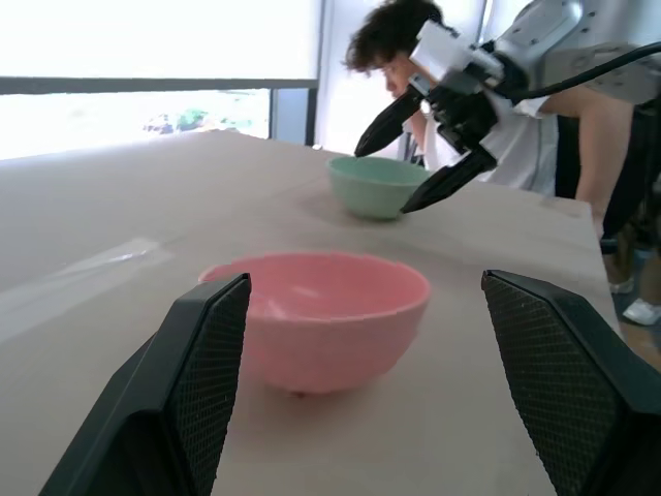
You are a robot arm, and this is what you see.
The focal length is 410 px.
The distance between the camera and the pink bowl at <315, 331> comes out to one hundred eighty-nine millimetres.
The distance between the camera and the surface at <339, 206> comes out to five hundred forty-eight millimetres.
The distance between the camera and the surface at <43, 279> comes out to three hundred thirty-three millimetres.
The distance between the camera and the surface at <542, 298> comes out to seventy-six millimetres.
The distance between the camera and the surface at <48, 321> comes out to two hundred eighty-three millimetres.
The distance between the camera and the surface at <43, 342> comes out to two hundred sixty-four millimetres.
The z-distance from the camera to the surface at <558, 342> is seventy-one millimetres.
The distance of the pink bowl at <315, 331> from the surface at <43, 342> is about one hundred ninety-seven millimetres.
